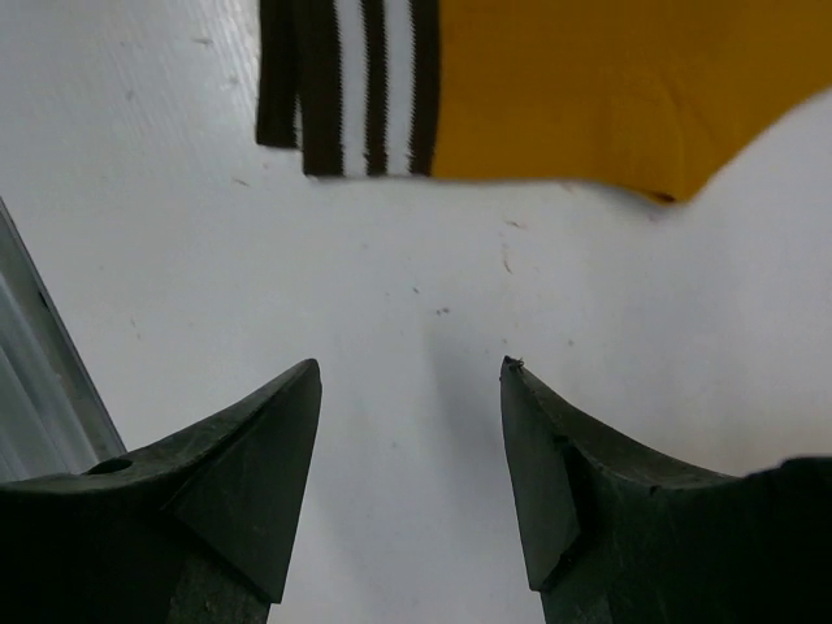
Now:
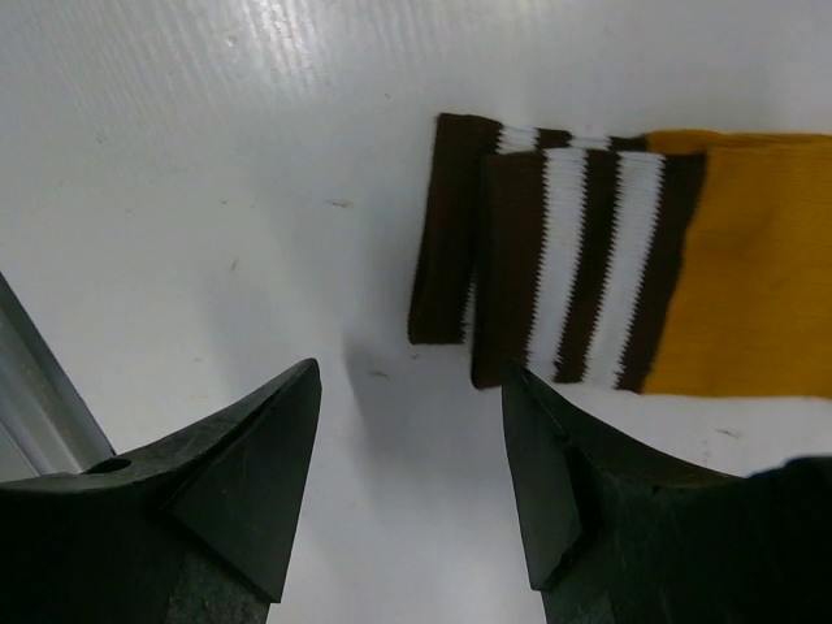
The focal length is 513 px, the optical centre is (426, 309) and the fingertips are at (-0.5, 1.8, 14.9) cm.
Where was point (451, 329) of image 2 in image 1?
[286, 132]
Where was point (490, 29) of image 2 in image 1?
out of view
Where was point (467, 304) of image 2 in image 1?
[295, 111]
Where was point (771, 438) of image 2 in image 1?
[551, 229]
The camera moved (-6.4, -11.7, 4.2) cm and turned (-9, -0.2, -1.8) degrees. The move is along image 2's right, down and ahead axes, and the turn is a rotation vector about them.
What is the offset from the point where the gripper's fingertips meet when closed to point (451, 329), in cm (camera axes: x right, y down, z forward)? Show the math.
Match in image 1: (286, 132)
Lens distortion: small
Corrected for the turn = (286, 132) rotated by (9, 0.2, 1.8) degrees = (285, 31)
Parallax in y = 31 − 329 = -298 px
Pixels from centre = 31 − 309 = -278 px
Depth = (focal length × move down − pixels from centre × move ahead) ÷ parallax = (513 × (-11.7) − (-278) × 4.2) ÷ (-298) = (-6002.1 − (-1167.6)) ÷ (-298) = -4834.5 ÷ (-298) = 16.2 cm
Right of the camera = (x − centre x) × depth ÷ focal length = (451 − 426) × 16.2 ÷ 513 = 0.8 cm
Down from the camera = (y − centre y) × depth ÷ focal length = (329 − 309) × 16.2 ÷ 513 = 0.6 cm
From the fingertips = (right, down, depth) − fingertips = (0.8, 0.6, 16.2) − (-0.5, 1.8, 14.9) = (1.3, -1.2, 1.3) cm
Would closing now pinch that exact spot? no
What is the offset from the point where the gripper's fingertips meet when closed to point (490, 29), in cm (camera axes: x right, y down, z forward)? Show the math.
Match in image 1: out of view, so can't triangulate
Estimated depth ≈ 13.1 cm
Right of the camera = (x − centre x) × depth ÷ focal length = (490 − 426) × 13.1 ÷ 513 = 1.6 cm
Down from the camera = (y − centre y) × depth ÷ focal length = (29 − 309) × 13.1 ÷ 513 = -7.2 cm
From the fingertips = (right, down, depth) − fingertips = (1.6, -7.2, 13.1) − (-0.5, 1.8, 14.9) = (2.1, -9.0, -1.8) cm
Would closing now pinch that exact spot? no
